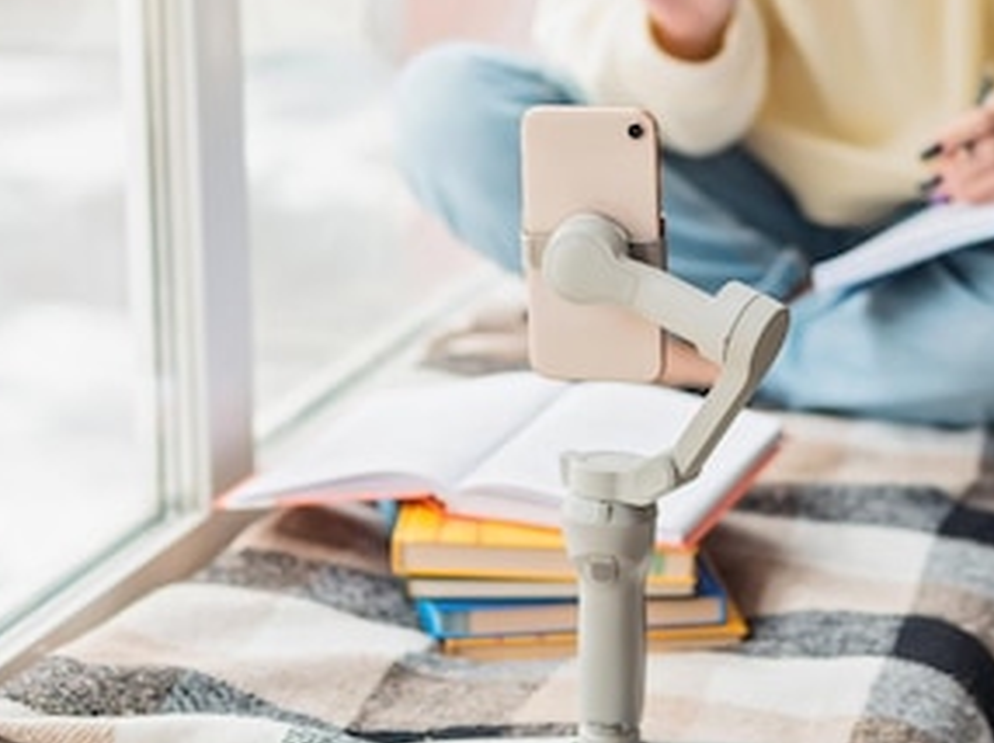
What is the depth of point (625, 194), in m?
1.518
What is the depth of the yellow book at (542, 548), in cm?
183.0
